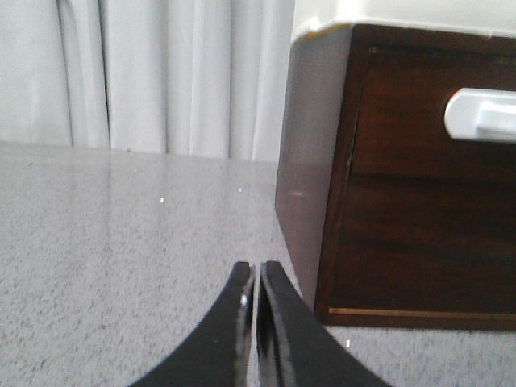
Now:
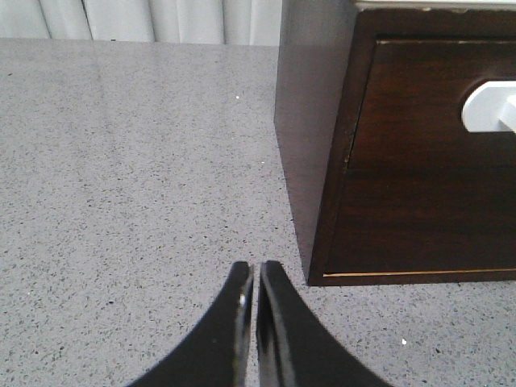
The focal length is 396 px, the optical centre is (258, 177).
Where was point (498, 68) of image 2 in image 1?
[469, 81]
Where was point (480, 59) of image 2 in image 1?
[452, 72]
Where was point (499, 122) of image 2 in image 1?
[477, 129]
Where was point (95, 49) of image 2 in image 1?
[112, 154]
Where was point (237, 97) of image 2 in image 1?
[240, 189]
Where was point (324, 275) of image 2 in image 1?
[330, 310]
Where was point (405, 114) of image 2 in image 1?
[396, 118]
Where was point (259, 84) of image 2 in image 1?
[260, 183]
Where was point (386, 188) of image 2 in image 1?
[386, 197]
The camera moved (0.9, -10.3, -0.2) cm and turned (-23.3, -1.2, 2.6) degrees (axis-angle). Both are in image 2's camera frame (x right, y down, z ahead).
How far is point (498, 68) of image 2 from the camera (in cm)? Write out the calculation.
Same point in image 1: (469, 81)
Lens distortion: small
Without the rotation = (469, 81) rotated by (23.3, 1.2, -2.6) degrees = (519, -137)
Parallax in y = -137 - 68 = -205 px
Pixels from centre = -137 - 177 = -314 px
Depth = (focal length × move down - pixels from centre × move ahead) / parallax = (396 × (-10.3) - (-314) × (-0.2)) / (-205) = (-4078.8 - 62.8) / (-205) = -4141.6 / (-205) = 20.2 cm
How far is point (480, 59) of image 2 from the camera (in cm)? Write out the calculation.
Same point in image 1: (452, 72)
Lens distortion: small
Without the rotation = (452, 72) rotated by (23.3, 1.2, -2.6) degrees = (500, -149)
Parallax in y = -149 - 59 = -208 px
Pixels from centre = -149 - 177 = -326 px
Depth = (focal length × move down - pixels from centre × move ahead) / parallax = (396 × (-10.3) - (-326) × (-0.2)) / (-208) = (-4078.8 - 65.2) / (-208) = -4144 / (-208) = 19.9 cm
